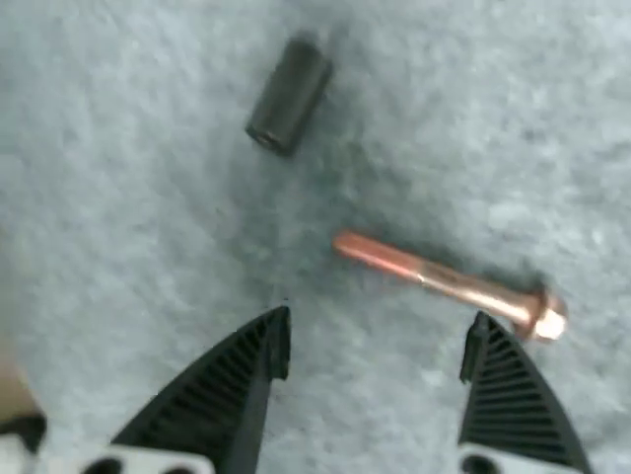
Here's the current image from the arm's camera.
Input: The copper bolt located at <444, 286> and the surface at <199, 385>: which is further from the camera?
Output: The copper bolt located at <444, 286>, it's more distant.
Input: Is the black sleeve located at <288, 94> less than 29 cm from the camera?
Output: yep
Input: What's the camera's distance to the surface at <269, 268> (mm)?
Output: Looks like 152 mm.
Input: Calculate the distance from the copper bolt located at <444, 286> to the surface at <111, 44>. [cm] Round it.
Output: That's roughly 15 cm.
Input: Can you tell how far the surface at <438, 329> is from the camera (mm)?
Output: About 148 mm.
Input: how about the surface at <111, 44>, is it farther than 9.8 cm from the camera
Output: yep
